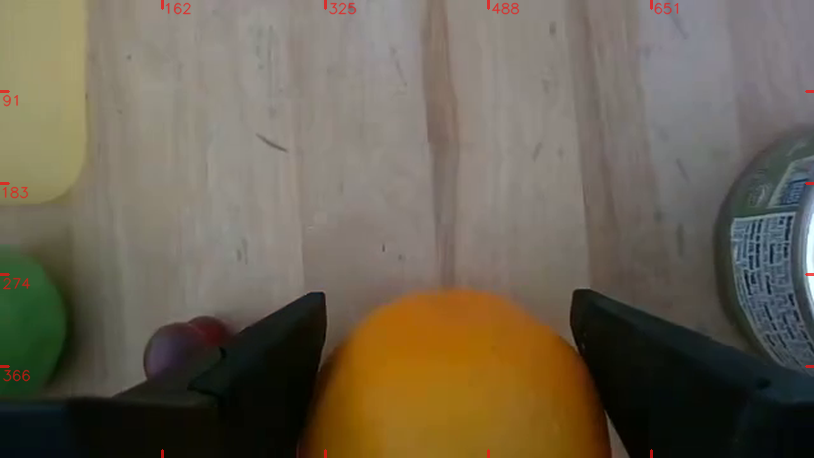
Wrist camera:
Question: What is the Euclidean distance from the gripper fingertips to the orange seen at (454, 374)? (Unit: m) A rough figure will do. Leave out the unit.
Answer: 0.03

